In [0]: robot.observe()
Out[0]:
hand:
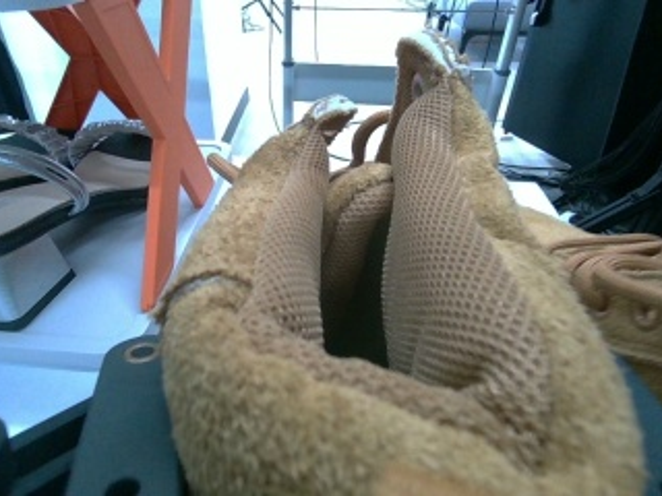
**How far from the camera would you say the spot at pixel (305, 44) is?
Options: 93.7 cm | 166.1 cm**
166.1 cm

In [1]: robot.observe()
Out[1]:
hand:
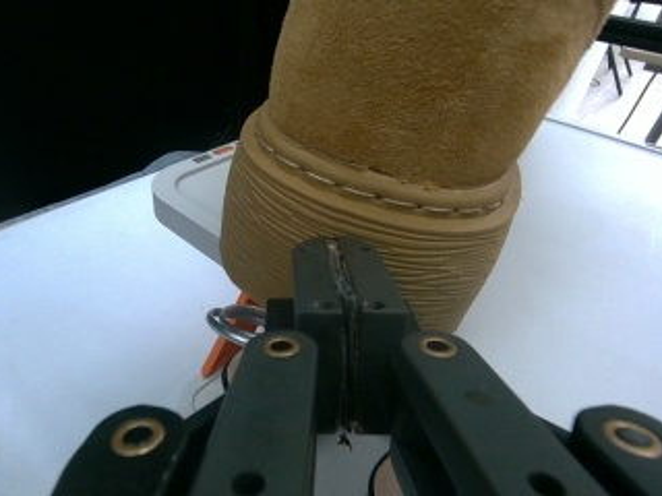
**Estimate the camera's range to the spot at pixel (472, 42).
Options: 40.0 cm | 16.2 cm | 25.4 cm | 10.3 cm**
10.3 cm

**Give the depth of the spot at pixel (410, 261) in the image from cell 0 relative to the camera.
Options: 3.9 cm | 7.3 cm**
7.3 cm

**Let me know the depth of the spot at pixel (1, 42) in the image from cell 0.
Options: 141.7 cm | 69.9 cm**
141.7 cm

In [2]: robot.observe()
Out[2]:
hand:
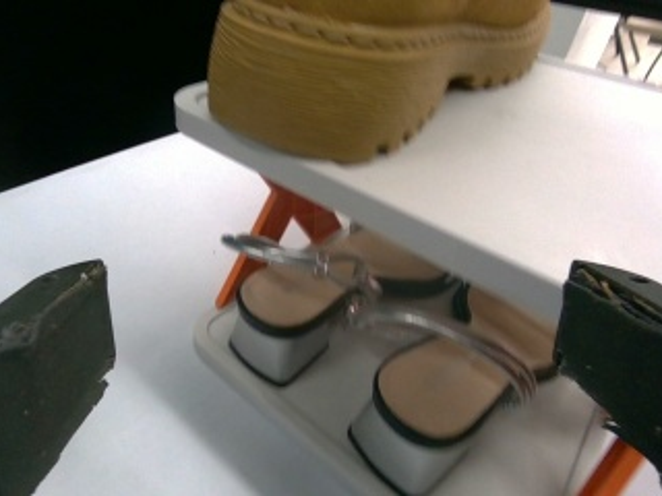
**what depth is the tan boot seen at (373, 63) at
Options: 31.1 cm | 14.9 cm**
14.9 cm

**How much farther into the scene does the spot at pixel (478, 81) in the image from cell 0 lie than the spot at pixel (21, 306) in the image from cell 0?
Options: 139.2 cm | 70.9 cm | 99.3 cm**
139.2 cm

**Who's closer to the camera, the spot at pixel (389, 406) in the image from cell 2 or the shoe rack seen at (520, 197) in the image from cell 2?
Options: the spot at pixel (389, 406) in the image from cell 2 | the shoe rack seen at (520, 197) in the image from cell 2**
the shoe rack seen at (520, 197) in the image from cell 2

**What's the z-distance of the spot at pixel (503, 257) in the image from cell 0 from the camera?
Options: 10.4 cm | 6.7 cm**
6.7 cm

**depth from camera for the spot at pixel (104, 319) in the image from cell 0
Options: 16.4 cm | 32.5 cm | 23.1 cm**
23.1 cm

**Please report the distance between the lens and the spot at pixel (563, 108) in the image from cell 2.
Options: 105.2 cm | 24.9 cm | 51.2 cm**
24.9 cm

